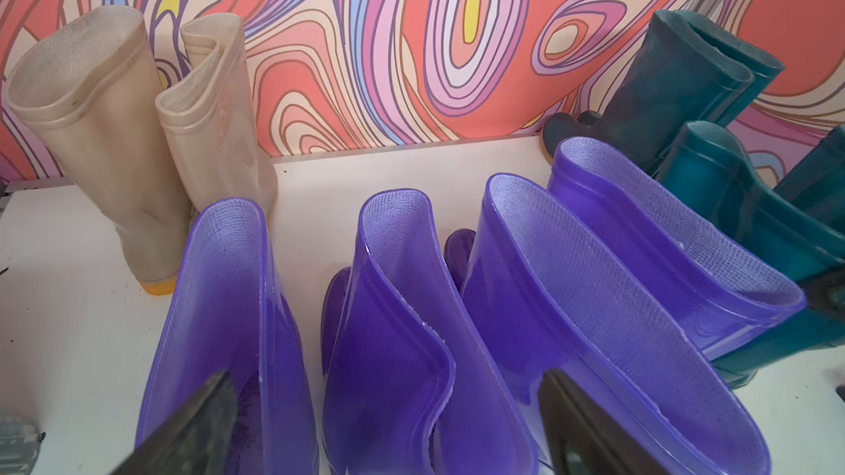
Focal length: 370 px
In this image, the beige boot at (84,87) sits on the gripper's left.
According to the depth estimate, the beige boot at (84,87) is 26.5 cm from the camera.
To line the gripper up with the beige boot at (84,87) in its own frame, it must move 2.7 cm up.
